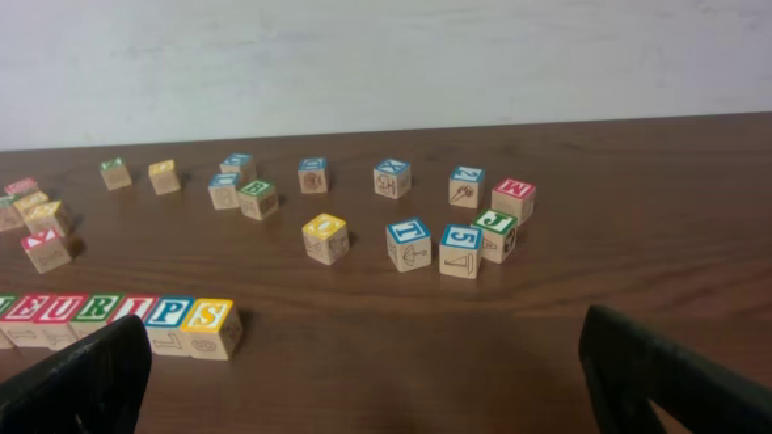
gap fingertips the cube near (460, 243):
26 centimeters.
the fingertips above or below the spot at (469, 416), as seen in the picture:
Above.
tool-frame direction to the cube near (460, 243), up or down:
Down.
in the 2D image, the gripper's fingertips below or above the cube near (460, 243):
Below.
